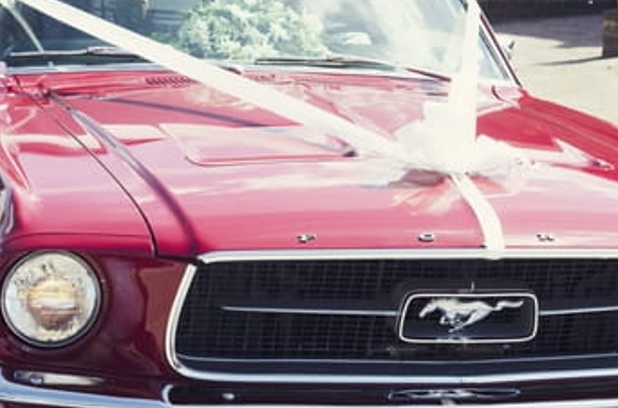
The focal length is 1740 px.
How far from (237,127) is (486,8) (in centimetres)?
1453

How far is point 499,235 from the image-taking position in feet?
12.2

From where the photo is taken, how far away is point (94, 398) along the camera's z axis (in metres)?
3.61

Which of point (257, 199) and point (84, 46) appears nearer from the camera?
point (257, 199)

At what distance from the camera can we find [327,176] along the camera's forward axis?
156 inches

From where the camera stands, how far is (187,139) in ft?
14.0

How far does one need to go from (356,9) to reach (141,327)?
2070mm

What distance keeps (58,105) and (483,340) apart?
146cm

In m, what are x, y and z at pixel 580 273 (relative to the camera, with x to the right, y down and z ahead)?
(0.61, 0.16, 3.90)

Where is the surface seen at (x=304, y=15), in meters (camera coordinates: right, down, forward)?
(-0.01, -0.58, 5.36)

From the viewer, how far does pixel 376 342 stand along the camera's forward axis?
12.4ft

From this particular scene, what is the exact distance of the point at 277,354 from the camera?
3.75m

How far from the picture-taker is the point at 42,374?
3.63m

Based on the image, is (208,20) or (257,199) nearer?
(257,199)

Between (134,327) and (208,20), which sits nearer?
(134,327)

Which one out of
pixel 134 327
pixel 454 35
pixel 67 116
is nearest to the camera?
pixel 134 327

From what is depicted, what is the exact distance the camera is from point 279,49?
207 inches

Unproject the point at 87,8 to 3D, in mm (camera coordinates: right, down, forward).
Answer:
(-657, -581, 5192)

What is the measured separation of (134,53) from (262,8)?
47 centimetres

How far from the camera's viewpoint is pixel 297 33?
532 centimetres

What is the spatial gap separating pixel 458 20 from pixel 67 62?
1.28 m

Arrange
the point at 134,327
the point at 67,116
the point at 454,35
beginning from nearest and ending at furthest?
the point at 134,327 → the point at 67,116 → the point at 454,35

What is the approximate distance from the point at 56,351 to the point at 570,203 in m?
1.20
